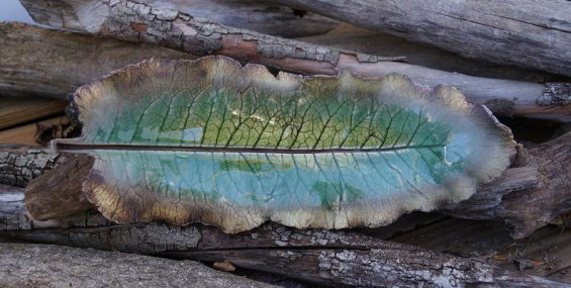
Do you know how wide the leaf-shaped platter located at (280,146) is? About 122 millimeters
Tell me how far into the scene the leaf-shaped platter located at (280,146) sits, measured from the camera. About 809 millimeters
How much length does the leaf-shaped platter located at (280,146) have? About 375 millimeters
